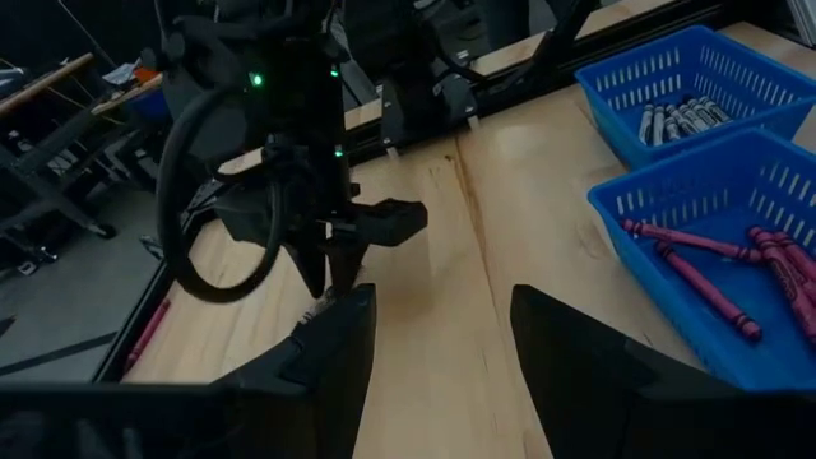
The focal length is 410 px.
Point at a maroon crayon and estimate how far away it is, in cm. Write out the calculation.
Pixel: (721, 304)
Endpoints: (655, 244), (759, 338)
Span in pixels = √((759 - 655)² + (338 - 244)²) = 140 px
Real span ≈ 8.0 cm
Depth = focal length · real span / span in pixels = 410 · 8.0 / 140 = 23.4 cm
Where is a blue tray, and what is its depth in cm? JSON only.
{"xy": [735, 185], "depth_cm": 27.9}
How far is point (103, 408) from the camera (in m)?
0.034
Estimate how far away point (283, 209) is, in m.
0.272
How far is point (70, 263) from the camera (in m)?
2.873
